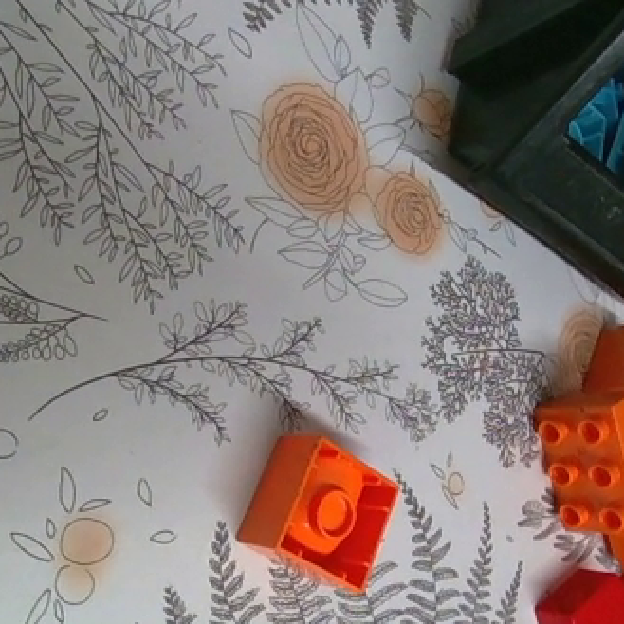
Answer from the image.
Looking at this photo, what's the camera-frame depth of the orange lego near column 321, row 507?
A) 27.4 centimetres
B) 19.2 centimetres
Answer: B
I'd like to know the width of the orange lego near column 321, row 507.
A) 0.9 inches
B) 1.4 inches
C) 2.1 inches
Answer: B
